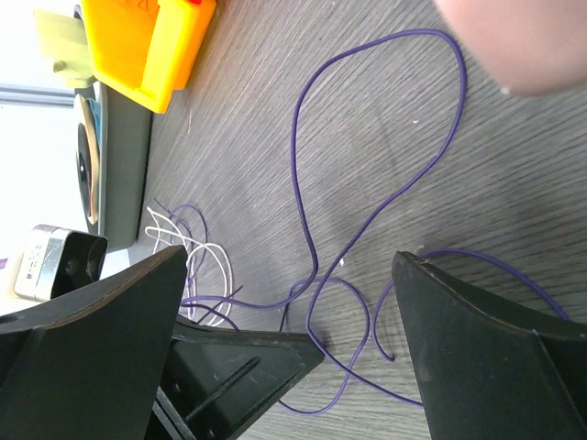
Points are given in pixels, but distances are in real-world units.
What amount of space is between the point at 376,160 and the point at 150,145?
1.309ft

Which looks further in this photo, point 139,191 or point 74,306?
point 139,191

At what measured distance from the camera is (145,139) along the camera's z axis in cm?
47.0

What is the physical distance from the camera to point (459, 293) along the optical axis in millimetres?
96

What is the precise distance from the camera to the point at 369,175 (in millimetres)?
173

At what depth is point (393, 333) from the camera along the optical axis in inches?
6.68

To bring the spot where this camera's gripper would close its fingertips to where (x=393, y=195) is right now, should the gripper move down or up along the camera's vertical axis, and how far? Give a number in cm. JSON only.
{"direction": "up", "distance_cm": 2.8}

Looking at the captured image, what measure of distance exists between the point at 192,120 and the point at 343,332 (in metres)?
0.256

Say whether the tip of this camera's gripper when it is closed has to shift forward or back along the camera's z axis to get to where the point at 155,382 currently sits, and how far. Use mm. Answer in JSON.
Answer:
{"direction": "back", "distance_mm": 30}

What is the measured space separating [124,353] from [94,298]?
0.018m

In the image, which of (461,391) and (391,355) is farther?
(391,355)

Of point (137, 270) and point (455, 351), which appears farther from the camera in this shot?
point (137, 270)

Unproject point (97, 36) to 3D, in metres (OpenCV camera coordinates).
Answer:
(-0.186, -0.173, 0.334)

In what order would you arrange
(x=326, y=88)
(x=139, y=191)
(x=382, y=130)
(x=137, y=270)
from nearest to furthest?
(x=137, y=270)
(x=382, y=130)
(x=326, y=88)
(x=139, y=191)

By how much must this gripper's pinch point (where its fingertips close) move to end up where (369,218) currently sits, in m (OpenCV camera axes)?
(0.036, -0.018, 0.011)

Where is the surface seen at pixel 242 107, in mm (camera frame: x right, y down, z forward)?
(-39, -84, 269)

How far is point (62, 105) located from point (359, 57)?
0.824m

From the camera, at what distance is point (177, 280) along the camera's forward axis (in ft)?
0.462

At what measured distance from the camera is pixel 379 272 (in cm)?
17.3

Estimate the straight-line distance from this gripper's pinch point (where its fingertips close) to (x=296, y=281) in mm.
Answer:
85

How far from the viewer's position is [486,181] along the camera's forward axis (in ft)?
0.418

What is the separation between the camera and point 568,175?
0.353 feet

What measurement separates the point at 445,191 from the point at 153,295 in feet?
0.374

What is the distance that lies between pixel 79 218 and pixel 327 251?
69.2cm

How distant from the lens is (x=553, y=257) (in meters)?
0.113

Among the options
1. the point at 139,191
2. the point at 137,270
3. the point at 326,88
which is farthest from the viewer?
the point at 139,191

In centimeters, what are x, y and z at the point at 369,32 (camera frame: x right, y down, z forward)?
(3.4, -8.6, 16.4)
